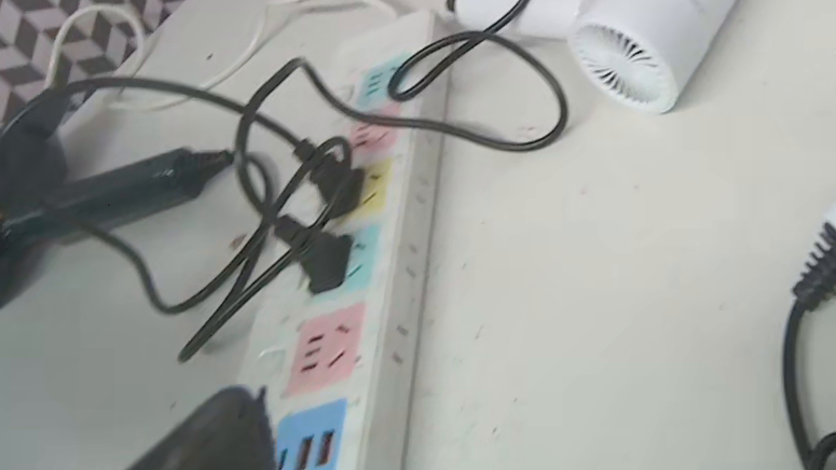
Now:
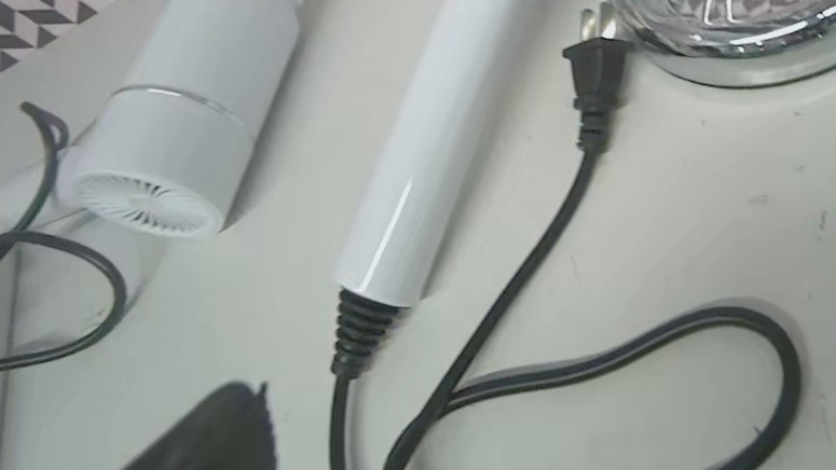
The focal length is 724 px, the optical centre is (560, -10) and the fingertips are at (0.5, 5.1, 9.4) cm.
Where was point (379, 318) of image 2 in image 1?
out of view
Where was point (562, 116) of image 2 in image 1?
out of view
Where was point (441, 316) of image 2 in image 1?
out of view
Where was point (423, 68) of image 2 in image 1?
out of view
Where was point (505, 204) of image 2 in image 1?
out of view
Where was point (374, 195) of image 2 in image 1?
out of view
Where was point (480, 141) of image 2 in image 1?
out of view
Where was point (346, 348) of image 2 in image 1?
[814, 283]
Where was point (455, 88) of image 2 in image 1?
out of view
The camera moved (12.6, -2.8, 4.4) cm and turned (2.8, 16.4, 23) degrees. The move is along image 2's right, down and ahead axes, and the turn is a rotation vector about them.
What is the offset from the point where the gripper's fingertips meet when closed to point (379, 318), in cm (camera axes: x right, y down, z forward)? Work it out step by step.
Match in image 1: out of view, so can't triangulate
Depth by eye ≈ 25.3 cm
Right of the camera ≈ -6.4 cm
Down from the camera ≈ 10.7 cm
Offset = (right, down, depth) − fingertips = (-6.4, 10.7, 25.3) − (0.5, 5.1, 9.4) = (-6.9, 5.6, 15.9) cm
Is that point where the fingertips would close? no
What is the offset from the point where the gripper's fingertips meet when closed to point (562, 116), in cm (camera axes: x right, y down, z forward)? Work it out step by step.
Match in image 1: out of view, so can't triangulate
Depth by eye ≈ 27.7 cm
Right of the camera ≈ 0.1 cm
Down from the camera ≈ 4.5 cm
Offset = (right, down, depth) − fingertips = (0.1, 4.5, 27.7) − (0.5, 5.1, 9.4) = (-0.4, -0.6, 18.3) cm
Is that point where the fingertips would close? no
